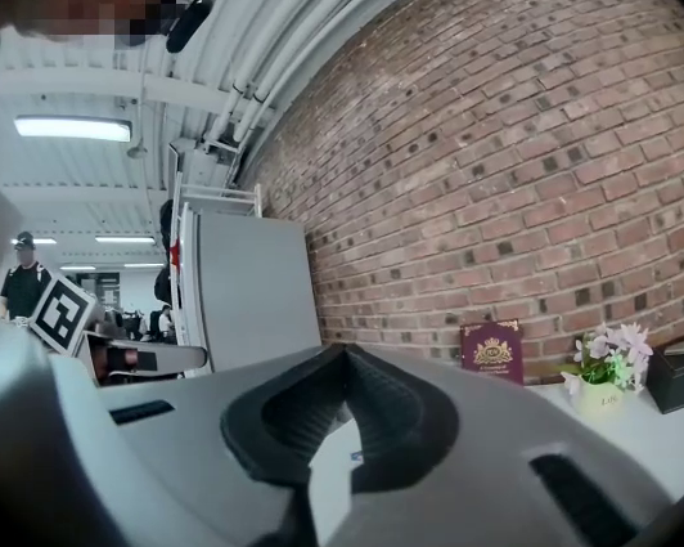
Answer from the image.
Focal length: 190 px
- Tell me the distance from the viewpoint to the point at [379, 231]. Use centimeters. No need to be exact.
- 72cm
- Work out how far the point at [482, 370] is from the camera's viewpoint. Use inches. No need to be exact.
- 17in
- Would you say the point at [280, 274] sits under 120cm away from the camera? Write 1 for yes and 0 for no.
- 1
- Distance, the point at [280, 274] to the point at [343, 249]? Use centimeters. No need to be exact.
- 31cm
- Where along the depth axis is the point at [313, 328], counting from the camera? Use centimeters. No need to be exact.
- 92cm
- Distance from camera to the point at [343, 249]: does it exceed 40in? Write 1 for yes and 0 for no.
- 0
